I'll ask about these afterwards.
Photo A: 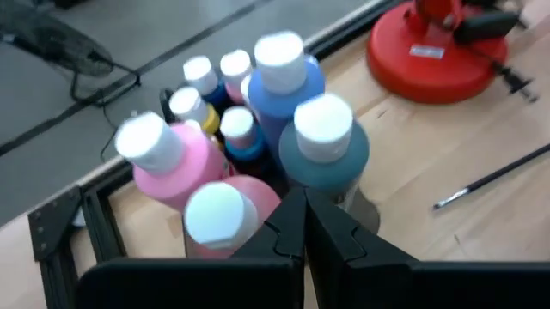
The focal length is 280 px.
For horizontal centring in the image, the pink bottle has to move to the right.
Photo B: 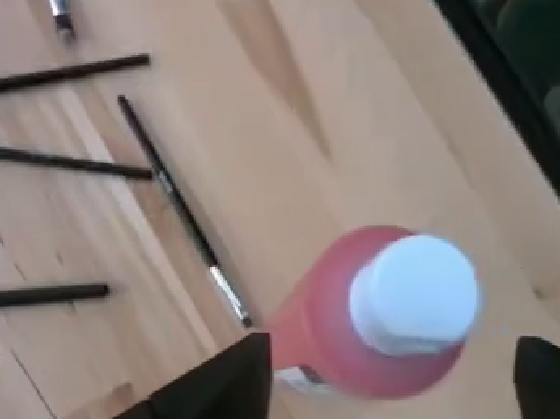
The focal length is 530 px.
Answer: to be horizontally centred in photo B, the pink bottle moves left.
